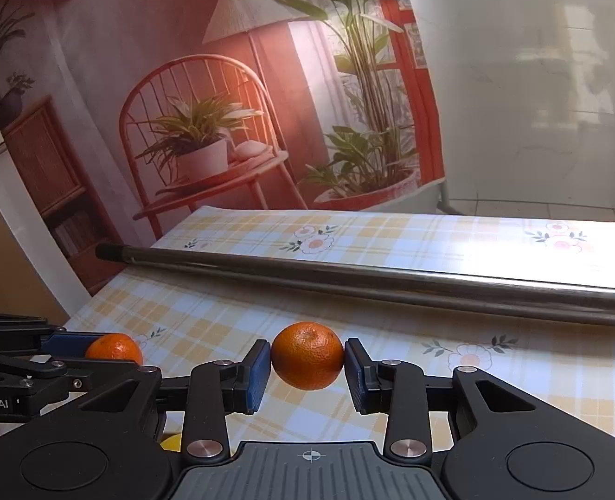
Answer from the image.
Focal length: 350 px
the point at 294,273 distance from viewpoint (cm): 32
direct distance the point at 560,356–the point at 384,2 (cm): 99
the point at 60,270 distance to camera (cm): 92
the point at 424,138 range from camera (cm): 100
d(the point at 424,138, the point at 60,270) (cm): 124
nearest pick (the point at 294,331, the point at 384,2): point at 294,331
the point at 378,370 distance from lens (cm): 11
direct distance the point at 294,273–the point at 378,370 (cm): 22
